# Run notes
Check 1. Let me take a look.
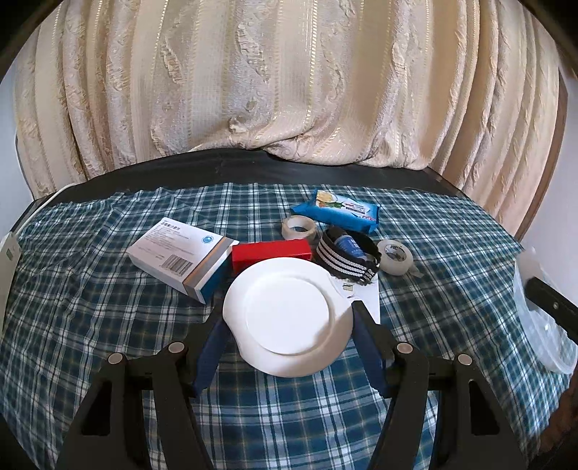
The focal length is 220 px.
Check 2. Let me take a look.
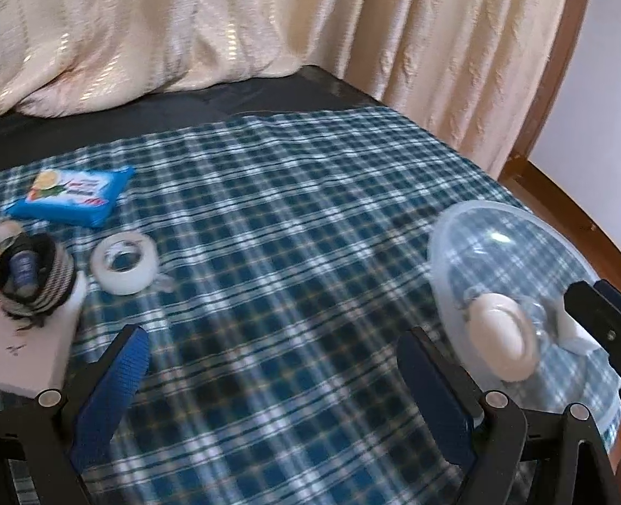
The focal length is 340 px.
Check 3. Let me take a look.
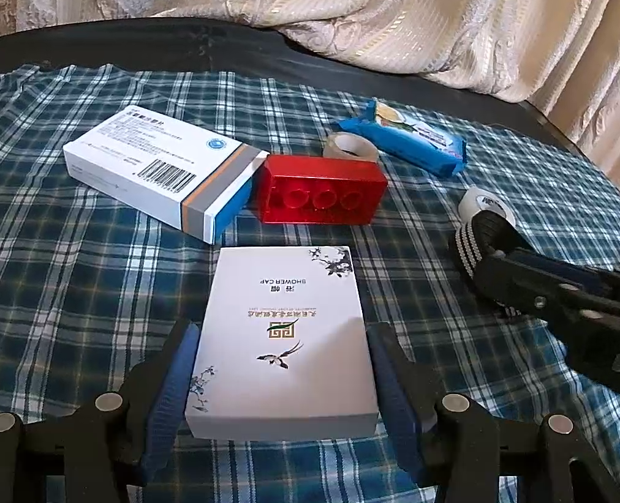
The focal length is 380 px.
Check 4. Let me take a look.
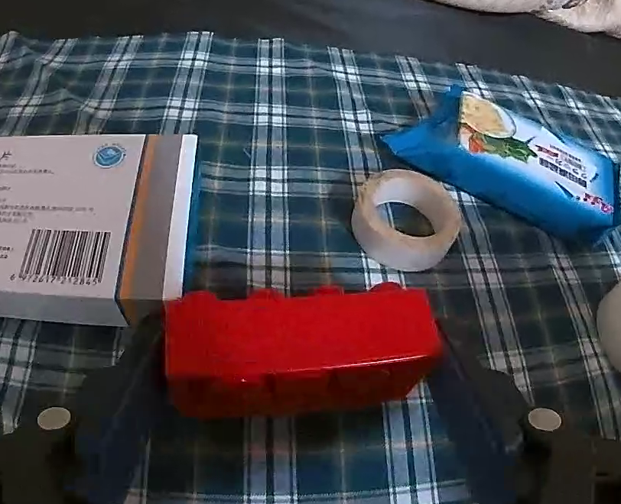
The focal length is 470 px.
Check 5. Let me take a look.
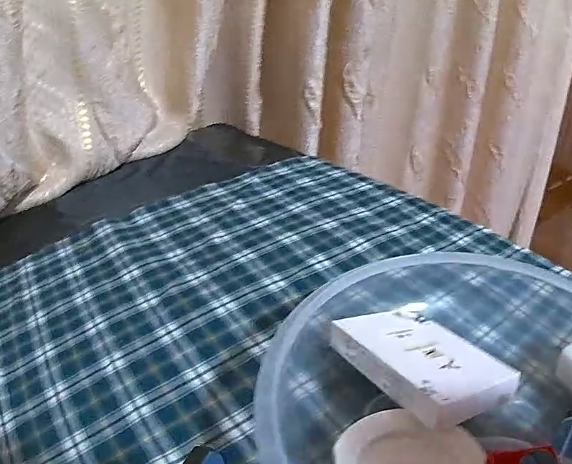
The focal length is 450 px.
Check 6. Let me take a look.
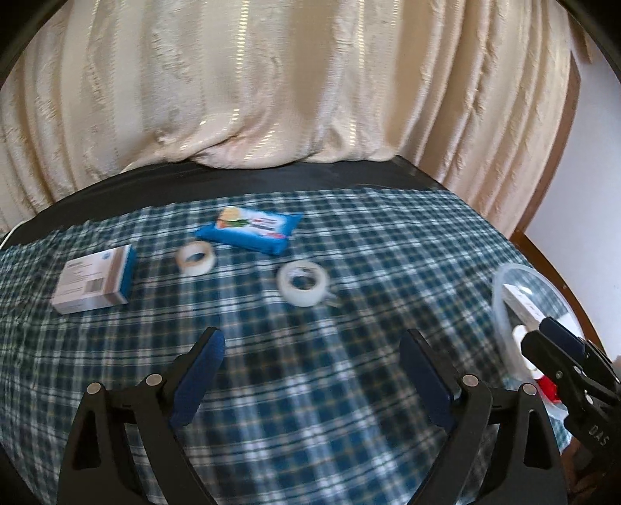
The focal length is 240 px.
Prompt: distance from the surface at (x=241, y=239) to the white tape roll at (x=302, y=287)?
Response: Straight line: 3.1 inches.

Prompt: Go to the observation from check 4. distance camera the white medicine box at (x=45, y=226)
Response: That's 4.8 inches.

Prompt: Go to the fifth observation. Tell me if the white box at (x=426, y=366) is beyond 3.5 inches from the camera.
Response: yes

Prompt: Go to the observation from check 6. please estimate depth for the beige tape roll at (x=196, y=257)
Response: I'd say 8.6 inches.

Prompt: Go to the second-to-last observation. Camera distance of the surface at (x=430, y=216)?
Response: Roughly 14.7 inches.

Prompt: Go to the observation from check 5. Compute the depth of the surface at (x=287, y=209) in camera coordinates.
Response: 15.2 inches, roughly.

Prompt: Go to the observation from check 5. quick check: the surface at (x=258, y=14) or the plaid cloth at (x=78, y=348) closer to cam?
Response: It looks like the plaid cloth at (x=78, y=348) is nearer.

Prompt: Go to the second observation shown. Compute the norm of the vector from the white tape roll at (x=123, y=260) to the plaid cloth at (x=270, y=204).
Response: About 4.8 inches, straight-line.

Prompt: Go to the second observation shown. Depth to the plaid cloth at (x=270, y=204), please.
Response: About 10.4 inches from the camera.

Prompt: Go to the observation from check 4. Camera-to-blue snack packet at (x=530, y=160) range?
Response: Maybe 6.9 inches.

